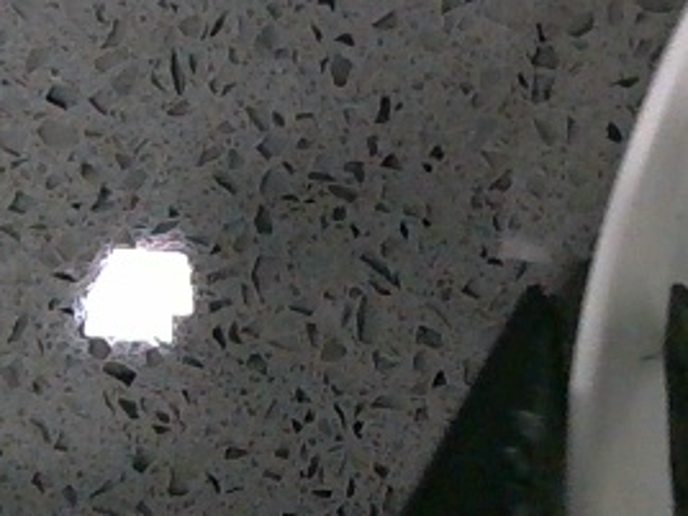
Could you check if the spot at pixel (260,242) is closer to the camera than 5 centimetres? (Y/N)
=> N
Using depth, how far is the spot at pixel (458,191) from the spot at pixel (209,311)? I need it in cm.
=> 2.6 centimetres or so.
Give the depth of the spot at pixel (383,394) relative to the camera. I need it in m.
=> 0.102 metres, roughly.
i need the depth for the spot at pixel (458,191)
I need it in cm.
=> I'd estimate 9.9 centimetres.
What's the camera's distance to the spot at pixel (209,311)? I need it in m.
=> Its depth is about 0.101 metres.
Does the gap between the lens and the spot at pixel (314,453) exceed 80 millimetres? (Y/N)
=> Y
